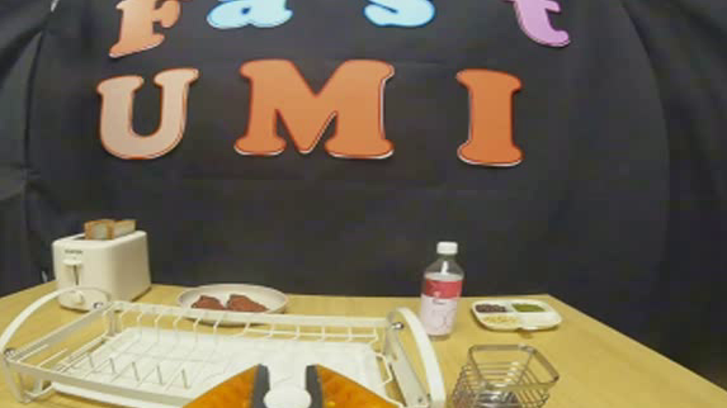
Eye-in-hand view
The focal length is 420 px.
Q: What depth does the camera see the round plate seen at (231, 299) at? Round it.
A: 72cm
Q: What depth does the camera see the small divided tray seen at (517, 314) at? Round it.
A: 69cm
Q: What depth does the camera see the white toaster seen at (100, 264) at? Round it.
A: 57cm
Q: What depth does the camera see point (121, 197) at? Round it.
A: 87cm
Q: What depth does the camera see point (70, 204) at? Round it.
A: 86cm
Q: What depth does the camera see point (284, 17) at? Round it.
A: 86cm
